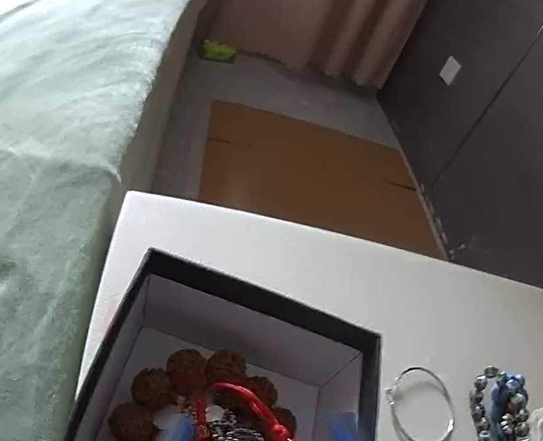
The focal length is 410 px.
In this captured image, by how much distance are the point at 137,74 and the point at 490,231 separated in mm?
896

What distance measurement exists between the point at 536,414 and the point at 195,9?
97.9cm

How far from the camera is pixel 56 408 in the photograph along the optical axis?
0.500 feet

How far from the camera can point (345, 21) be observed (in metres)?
1.42

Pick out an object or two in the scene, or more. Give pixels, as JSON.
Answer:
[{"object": "red braided cord bracelet", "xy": [261, 412]}, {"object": "large brown rudraksha-seed bracelet", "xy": [153, 388]}]

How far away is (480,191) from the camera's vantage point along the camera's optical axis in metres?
1.01

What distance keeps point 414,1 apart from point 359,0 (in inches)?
9.00

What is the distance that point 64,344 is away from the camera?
17.5 cm

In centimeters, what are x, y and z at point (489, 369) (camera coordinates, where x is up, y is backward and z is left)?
(-8.9, -22.5, -14.4)

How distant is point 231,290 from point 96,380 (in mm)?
64

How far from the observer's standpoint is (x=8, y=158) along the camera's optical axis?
24.7cm

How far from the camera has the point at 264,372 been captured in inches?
7.40

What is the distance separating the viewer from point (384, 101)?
5.363 ft

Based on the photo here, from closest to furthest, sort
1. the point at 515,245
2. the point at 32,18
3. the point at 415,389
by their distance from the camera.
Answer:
the point at 415,389
the point at 32,18
the point at 515,245

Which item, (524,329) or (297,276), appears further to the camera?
(524,329)

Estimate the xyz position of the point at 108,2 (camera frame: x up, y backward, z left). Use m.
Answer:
(0.370, -0.553, 0.249)

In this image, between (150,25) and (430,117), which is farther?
(430,117)

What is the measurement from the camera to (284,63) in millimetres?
1595
